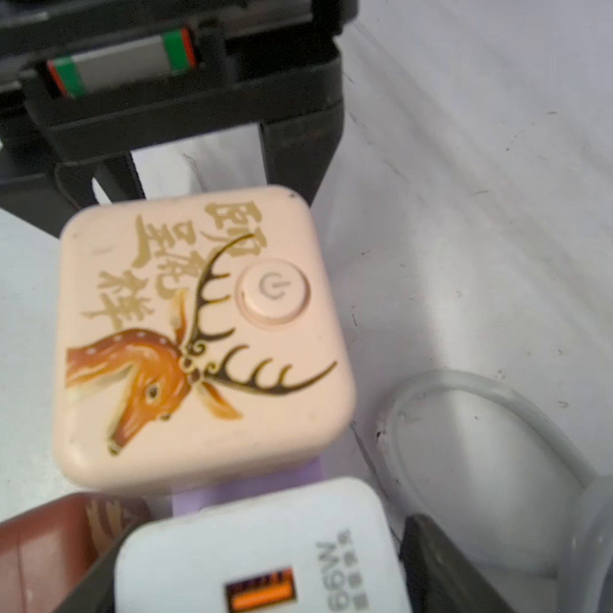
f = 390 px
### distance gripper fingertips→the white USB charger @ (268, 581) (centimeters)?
3.1cm.

